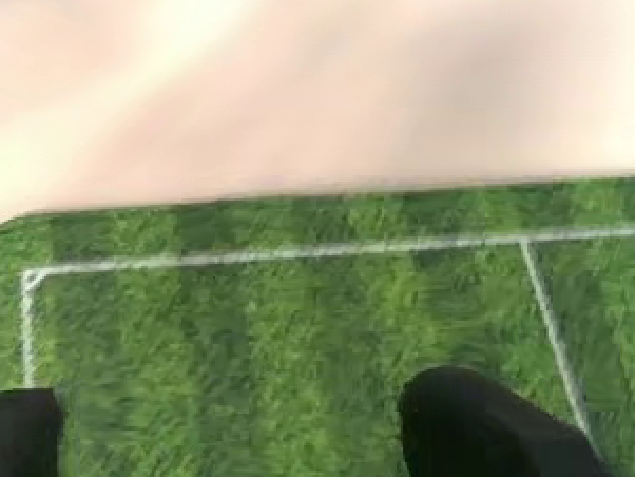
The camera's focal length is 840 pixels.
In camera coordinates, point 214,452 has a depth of 16.0cm.
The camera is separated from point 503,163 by 21.0cm.
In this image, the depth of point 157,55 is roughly 21.6cm.
